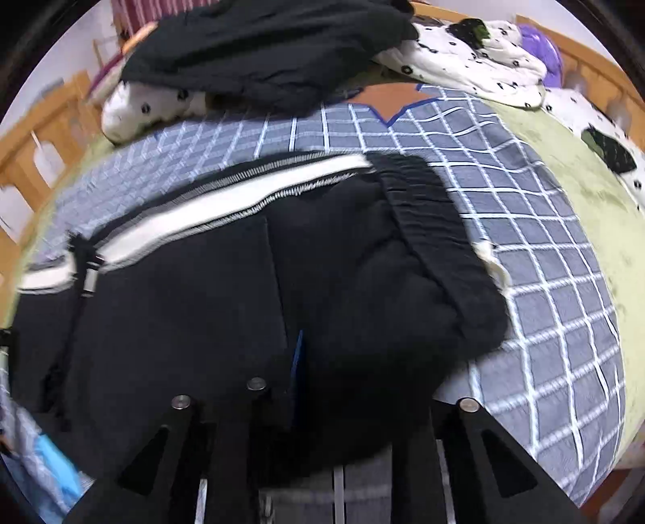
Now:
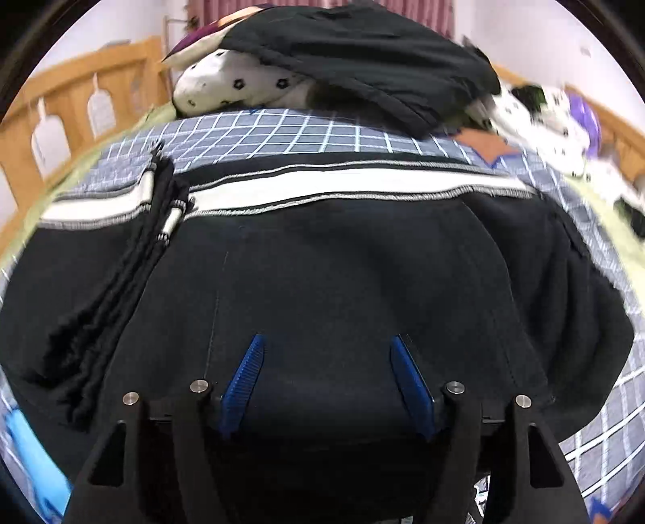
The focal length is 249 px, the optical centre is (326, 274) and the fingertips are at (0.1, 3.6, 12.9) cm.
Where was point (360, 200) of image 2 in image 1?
[181, 239]
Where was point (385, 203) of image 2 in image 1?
[200, 236]
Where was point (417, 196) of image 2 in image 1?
[225, 219]
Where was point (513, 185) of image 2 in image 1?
[335, 168]
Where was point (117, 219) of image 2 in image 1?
[64, 286]
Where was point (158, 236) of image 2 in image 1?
[82, 295]
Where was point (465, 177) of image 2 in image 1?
[281, 177]
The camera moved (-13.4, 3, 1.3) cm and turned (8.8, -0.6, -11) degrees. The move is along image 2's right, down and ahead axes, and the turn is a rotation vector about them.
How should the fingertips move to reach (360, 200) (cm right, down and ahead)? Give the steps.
Match in image 1: (181, 239)
Lens distortion: too large to triangulate
Depth ≈ 16.2 cm
Right of the camera ≈ 2.3 cm
Down from the camera ≈ -5.0 cm
From the fingertips = (right, down, depth) − fingertips = (2.3, -5.0, 16.2) − (0.1, 3.6, 12.9) = (2.2, -8.6, 3.3) cm
Would closing now pinch that exact spot? no
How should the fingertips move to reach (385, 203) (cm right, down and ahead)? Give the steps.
Match in image 1: (200, 236)
Lens distortion: too large to triangulate
Depth ≈ 15.9 cm
Right of the camera ≈ 4.0 cm
Down from the camera ≈ -4.8 cm
From the fingertips = (right, down, depth) − fingertips = (4.0, -4.8, 15.9) − (0.1, 3.6, 12.9) = (3.9, -8.4, 3.0) cm
Would closing now pinch that exact spot? no
